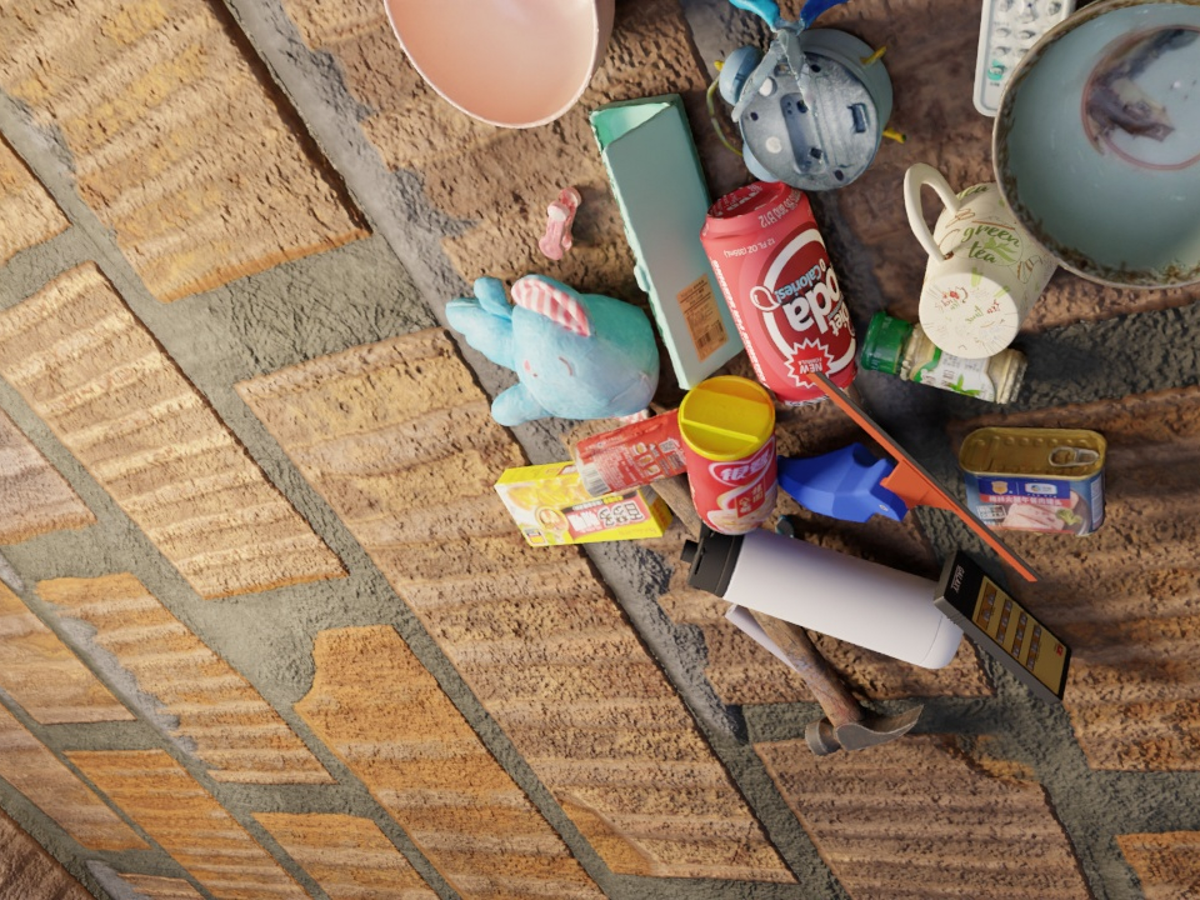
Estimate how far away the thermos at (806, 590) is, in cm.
92.3
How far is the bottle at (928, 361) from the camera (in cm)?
78.4
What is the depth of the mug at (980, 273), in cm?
69.5
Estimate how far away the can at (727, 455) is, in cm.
83.8
